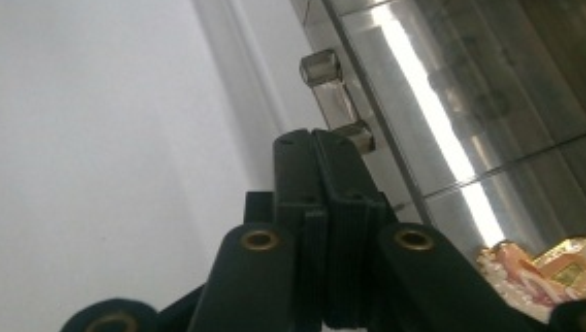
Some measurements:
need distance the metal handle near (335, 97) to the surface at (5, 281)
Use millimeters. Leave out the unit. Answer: 128
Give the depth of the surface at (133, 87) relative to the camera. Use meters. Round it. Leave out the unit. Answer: 0.18
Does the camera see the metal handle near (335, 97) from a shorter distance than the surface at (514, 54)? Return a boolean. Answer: true
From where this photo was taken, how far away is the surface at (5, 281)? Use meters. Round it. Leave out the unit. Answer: 0.15
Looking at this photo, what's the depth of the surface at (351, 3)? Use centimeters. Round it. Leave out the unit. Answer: 20
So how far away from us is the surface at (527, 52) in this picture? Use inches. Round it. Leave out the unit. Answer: 6
